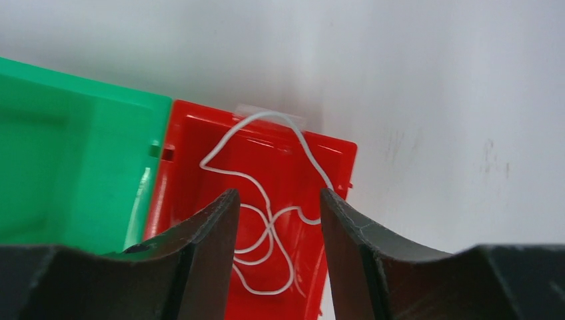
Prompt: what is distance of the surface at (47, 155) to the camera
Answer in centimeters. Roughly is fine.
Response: 23 centimetres.

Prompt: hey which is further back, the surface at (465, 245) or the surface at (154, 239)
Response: The surface at (465, 245).

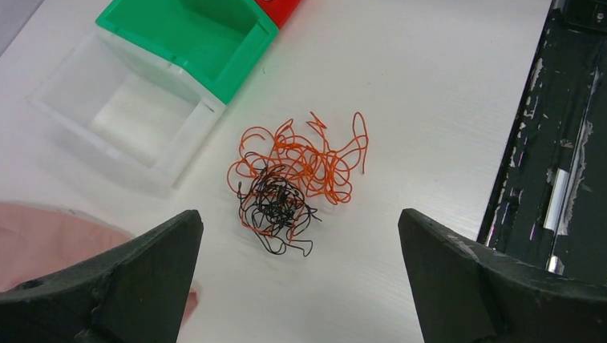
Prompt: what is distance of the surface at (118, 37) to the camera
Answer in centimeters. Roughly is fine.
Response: 40 centimetres.

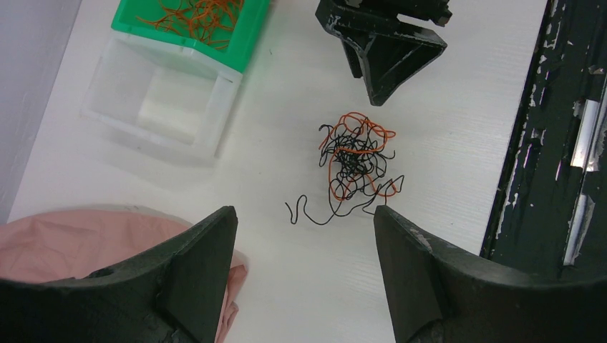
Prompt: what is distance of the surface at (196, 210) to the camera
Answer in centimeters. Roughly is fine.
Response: 42 centimetres.

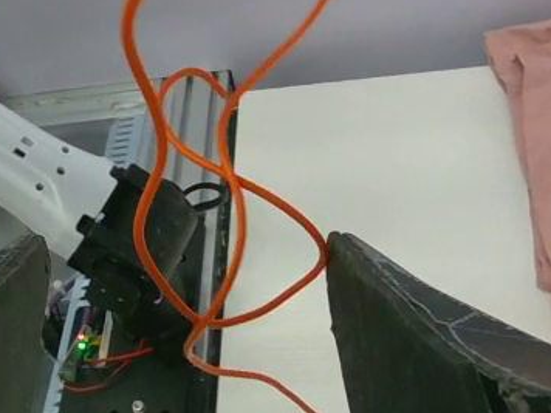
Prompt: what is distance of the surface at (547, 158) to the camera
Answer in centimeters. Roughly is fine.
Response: 59 centimetres.

